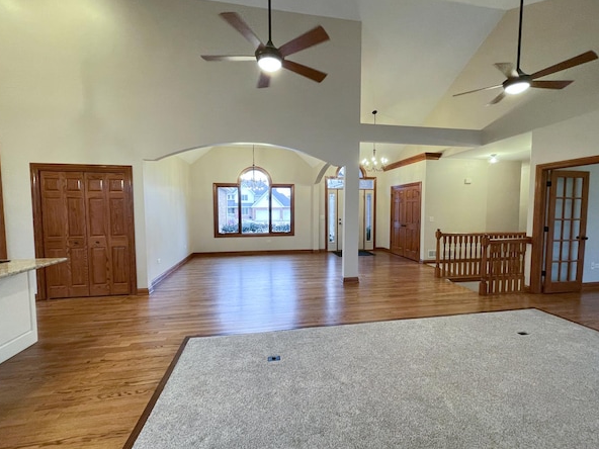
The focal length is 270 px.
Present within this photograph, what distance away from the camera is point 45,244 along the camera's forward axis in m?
4.37

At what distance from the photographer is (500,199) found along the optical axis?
717 centimetres

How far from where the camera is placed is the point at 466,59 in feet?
17.5

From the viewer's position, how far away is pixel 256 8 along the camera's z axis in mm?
4437

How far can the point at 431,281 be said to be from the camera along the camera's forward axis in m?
5.28

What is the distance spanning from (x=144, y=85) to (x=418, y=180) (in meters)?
6.48

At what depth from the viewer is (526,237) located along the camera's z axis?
472cm

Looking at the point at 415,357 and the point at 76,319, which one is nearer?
the point at 415,357

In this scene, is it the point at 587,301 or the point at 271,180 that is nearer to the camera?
the point at 587,301

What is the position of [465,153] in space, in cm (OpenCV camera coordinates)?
(403, -173, 637)

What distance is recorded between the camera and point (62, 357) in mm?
2750

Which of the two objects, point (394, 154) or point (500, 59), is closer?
point (500, 59)

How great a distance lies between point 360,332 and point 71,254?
183 inches

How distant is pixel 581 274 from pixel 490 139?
299 cm

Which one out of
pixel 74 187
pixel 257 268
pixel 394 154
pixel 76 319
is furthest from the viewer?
pixel 394 154

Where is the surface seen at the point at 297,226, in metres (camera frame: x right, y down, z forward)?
(-0.04, 0.05, 8.77)

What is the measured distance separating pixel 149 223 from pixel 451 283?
5.70 metres

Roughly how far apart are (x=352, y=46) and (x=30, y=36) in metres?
4.92

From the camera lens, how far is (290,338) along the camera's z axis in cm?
300

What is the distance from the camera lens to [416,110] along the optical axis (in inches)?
266

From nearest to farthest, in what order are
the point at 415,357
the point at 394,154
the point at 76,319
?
the point at 415,357 < the point at 76,319 < the point at 394,154

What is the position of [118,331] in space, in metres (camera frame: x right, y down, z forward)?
(-2.15, 1.27, 3.28)

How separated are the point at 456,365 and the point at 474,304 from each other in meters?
1.99
